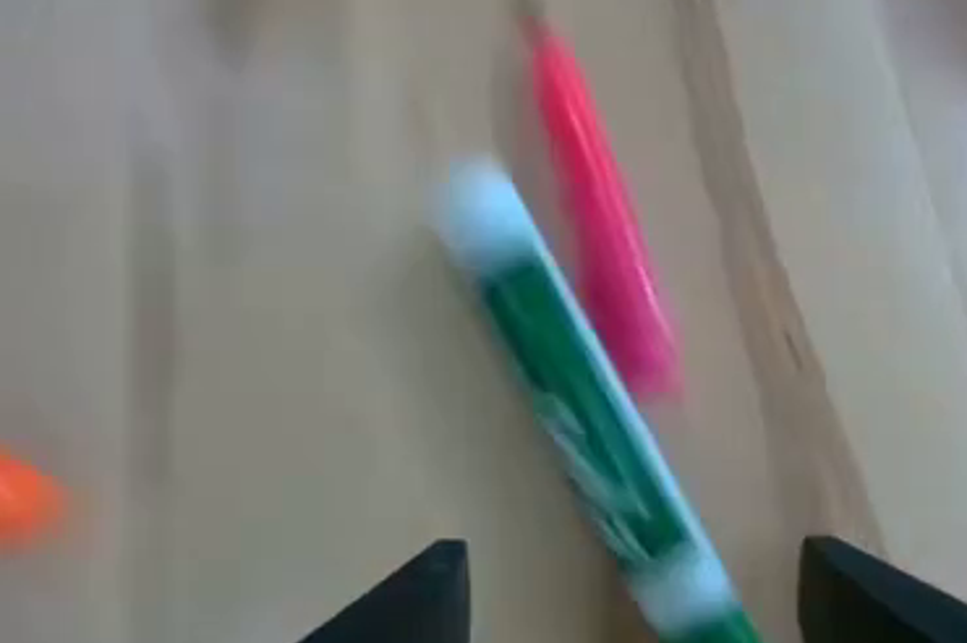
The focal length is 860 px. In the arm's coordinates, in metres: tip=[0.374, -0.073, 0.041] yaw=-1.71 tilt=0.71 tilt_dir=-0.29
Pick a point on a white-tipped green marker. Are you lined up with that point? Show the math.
White-tipped green marker: at (615, 487)
Going straight down, the gripper lands at: (591, 631)
Error right in the image ≈ 0.002 m
Error up in the image ≈ 0.024 m
Image right, in the arm's axes = (cos(yaw), sin(yaw)) = (cos(-1.71), sin(-1.71)) = (-0.139, -0.990)
Image up, in the arm's axes = (-sin(yaw), cos(yaw)) = (0.990, -0.139)
Move = error right * image right + error up * image up = 0.002 * (-0.139, -0.990) + 0.024 * (0.990, -0.139) = (0.023, -0.005) m
Goal = tip + move = (0.374, -0.073) + (0.023, -0.005) = (0.397, -0.078) m
Distance to move = sqrt(0.023^2 + (-0.005)^2) = 0.024 m
Lined up (within 0.02 m)? 0.024 >= 0.02, so no
